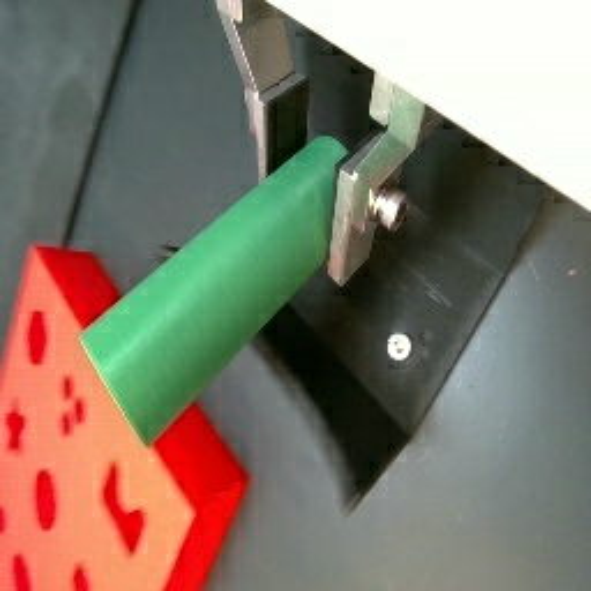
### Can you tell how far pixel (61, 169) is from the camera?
About 334 mm.

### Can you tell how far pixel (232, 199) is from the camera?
About 247 mm.

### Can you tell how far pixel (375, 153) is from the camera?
About 119 mm.

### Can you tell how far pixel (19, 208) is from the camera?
About 338 mm.

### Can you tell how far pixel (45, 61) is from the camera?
About 304 mm.

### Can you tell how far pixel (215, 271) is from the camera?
About 119 mm.

